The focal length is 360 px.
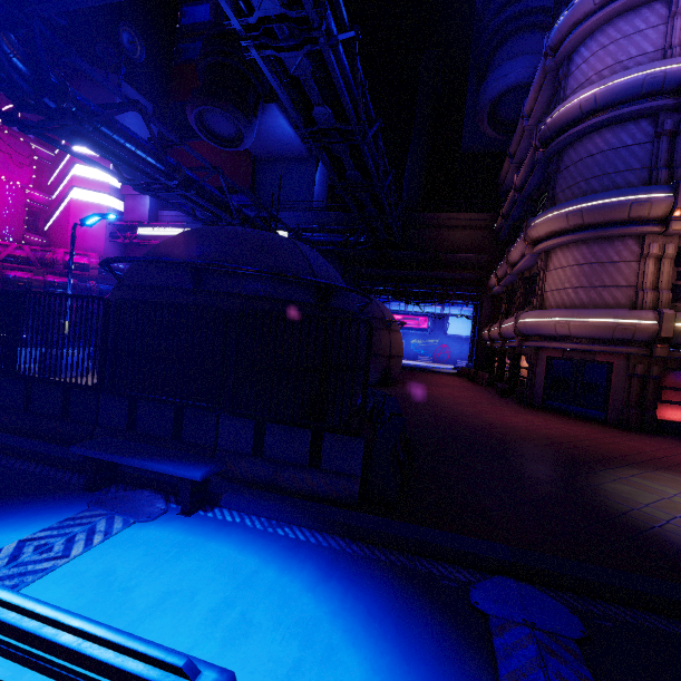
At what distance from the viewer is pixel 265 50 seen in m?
10.8

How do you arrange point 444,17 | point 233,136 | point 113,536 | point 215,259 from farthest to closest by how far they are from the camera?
point 444,17
point 233,136
point 215,259
point 113,536

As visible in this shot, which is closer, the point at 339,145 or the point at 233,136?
the point at 339,145

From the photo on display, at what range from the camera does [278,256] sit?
28.9ft

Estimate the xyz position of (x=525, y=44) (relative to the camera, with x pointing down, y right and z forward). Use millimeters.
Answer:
(-20174, 12632, 24469)

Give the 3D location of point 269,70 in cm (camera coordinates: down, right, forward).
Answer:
(-863, -228, 1164)

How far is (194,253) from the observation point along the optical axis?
837cm

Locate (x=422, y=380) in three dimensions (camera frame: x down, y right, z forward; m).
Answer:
(2.88, 5.87, 25.18)

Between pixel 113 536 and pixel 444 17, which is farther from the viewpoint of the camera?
pixel 444 17

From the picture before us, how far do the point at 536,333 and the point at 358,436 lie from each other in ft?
46.0

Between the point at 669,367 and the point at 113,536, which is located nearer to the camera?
the point at 113,536

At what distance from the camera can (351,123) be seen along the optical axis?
1390 centimetres

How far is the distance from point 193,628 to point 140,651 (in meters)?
2.31

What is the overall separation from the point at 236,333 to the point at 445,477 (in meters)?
4.74

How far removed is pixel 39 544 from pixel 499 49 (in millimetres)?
35001

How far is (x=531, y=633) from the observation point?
325 centimetres

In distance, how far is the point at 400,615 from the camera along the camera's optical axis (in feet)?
11.1

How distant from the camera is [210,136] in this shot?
34.0 m

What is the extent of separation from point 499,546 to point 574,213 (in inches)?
599

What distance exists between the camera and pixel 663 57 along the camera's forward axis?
45.6 ft

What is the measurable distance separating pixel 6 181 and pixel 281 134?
88.1 feet

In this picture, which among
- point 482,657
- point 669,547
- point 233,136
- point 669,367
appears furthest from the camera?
point 233,136

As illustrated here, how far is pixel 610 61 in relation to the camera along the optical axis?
15058mm
